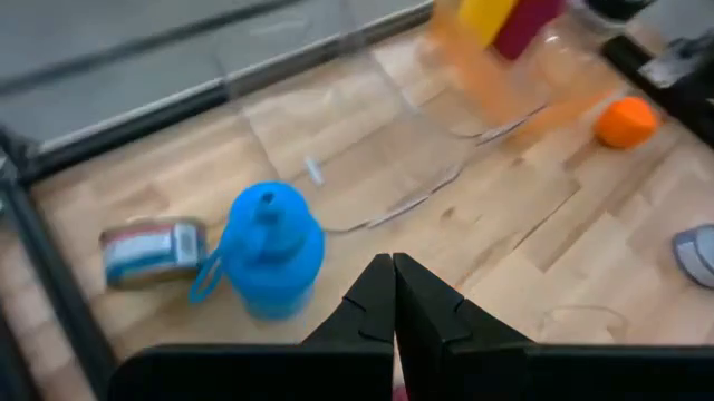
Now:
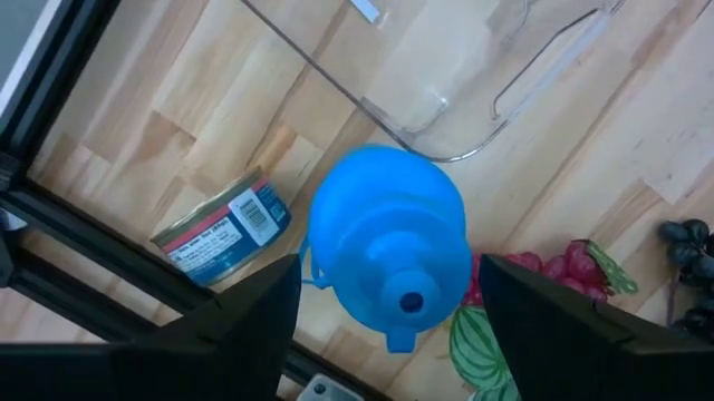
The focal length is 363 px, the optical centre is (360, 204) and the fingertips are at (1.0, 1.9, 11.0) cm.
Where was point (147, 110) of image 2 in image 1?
[148, 181]
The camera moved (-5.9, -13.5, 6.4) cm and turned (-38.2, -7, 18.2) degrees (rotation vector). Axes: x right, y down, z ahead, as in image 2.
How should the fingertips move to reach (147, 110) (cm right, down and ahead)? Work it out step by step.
In image 1: (148, 181)
Lens distortion: small
Without the rotation = (148, 181) rotated by (38.2, 7, -18.2) degrees = (125, -16)
Shift in y = -16 − 110 = -126 px
Pixels from centre = -16 − 204 = -220 px
Depth = (focal length × move down − pixels from centre × move ahead) ÷ shift = (363 × (-13.5) − (-220) × 6.4) ÷ (-126) = (-4900.5 − (-1408)) ÷ (-126) = -3492.5 ÷ (-126) = 27.7 cm
Right of the camera = (x − centre x) × depth ÷ focal length = (147 − 360) × 27.7 ÷ 363 = -16.3 cm
Down from the camera = (y − centre y) × depth ÷ focal length = (110 − 204) × 27.7 ÷ 363 = -7.2 cm
Offset = (right, down, depth) − fingertips = (-16.3, -7.2, 27.7) − (1.0, 1.9, 11.0) = (-17.3, -9.1, 16.7) cm
Between the fingers? no
